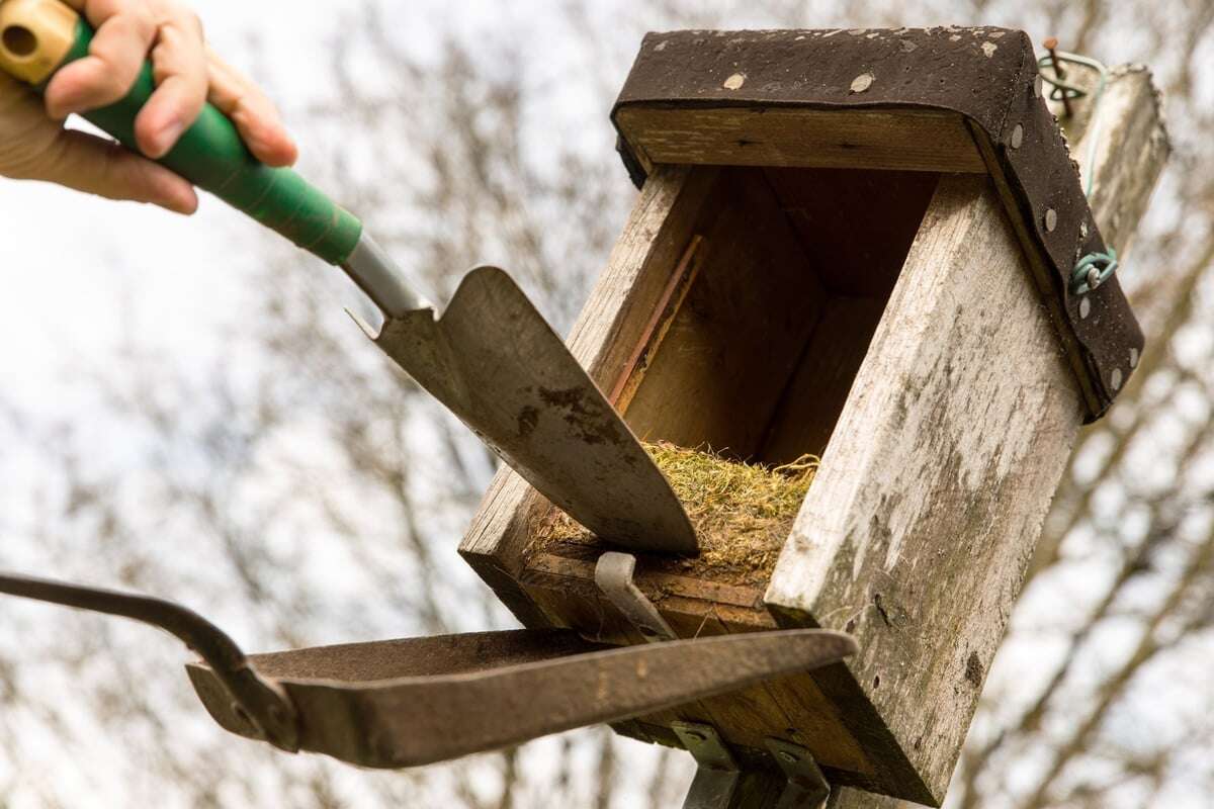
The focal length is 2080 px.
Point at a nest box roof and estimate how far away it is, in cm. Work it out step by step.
Location: (888, 128)
Edges: (648, 34), (1136, 322)
Size in pixels = √((1136 − 648)² + (322 − 34)²) = 567 px
Physical size ≈ 23.0 cm
Depth = focal length × physical size ÷ size in pixels = 2080 × 23.0 ÷ 567 = 84.4 cm
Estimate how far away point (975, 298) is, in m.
0.832
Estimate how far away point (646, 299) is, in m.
0.895
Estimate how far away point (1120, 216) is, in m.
1.047
